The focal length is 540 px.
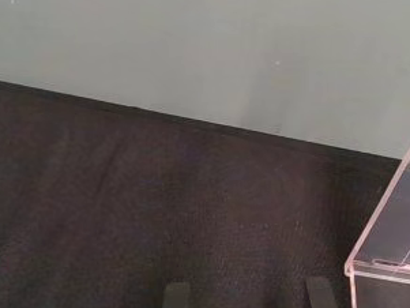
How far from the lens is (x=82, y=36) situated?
604 millimetres

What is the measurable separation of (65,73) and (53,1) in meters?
0.102

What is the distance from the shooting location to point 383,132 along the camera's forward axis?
0.637 meters

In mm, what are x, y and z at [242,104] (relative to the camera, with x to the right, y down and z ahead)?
(45, -61, 645)

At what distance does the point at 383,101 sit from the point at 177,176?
0.408 m

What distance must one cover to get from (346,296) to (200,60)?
0.414 m

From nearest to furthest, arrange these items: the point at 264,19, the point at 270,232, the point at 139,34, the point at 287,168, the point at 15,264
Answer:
1. the point at 15,264
2. the point at 270,232
3. the point at 287,168
4. the point at 264,19
5. the point at 139,34

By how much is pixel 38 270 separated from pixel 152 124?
3.74 inches

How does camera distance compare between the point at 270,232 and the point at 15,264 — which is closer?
the point at 15,264

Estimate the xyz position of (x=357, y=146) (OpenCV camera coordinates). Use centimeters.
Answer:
(19.0, -1.0, 66.4)

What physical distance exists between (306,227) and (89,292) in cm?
10.1

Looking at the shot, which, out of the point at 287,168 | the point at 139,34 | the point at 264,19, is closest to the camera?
the point at 287,168

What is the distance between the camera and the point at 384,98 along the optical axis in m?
0.597

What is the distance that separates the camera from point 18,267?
0.223m

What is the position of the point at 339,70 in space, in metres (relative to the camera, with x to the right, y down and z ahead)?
(0.148, -0.092, 0.579)

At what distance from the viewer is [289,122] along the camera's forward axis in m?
0.653

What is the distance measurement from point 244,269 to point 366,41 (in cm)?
38.1

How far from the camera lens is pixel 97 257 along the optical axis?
23.0cm

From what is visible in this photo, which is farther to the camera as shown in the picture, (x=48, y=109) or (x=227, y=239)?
(x=48, y=109)

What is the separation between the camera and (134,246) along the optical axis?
0.235m

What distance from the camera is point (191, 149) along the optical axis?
27.2 cm

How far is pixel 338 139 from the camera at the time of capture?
2.170 ft

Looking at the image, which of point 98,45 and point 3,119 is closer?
point 3,119
